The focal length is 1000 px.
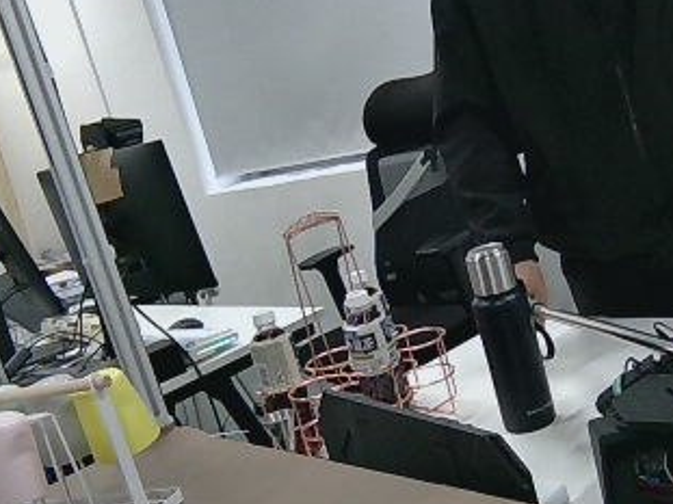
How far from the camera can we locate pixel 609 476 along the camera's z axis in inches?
37.50

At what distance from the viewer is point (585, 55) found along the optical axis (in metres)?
1.544

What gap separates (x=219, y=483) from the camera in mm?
1138

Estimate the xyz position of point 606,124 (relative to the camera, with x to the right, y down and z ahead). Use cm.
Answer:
(42.5, -20.1, 155.2)

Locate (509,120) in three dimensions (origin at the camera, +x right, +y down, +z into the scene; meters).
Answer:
(0.288, -0.220, 1.656)

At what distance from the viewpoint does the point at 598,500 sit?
41.18 inches

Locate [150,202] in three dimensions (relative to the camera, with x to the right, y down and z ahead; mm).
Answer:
(-391, -104, 2173)

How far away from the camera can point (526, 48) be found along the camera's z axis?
5.223ft

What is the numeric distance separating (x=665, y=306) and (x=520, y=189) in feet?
1.004

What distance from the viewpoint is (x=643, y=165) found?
1.536 meters

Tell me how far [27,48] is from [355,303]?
0.544 metres

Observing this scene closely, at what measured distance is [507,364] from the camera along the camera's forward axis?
1.275 m

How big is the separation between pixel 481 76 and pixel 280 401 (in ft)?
2.159

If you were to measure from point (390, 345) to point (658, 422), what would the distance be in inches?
20.85

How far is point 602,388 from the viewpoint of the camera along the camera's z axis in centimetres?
134.5

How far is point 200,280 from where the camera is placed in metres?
2.172

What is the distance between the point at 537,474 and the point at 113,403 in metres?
0.488

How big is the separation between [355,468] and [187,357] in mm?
1127
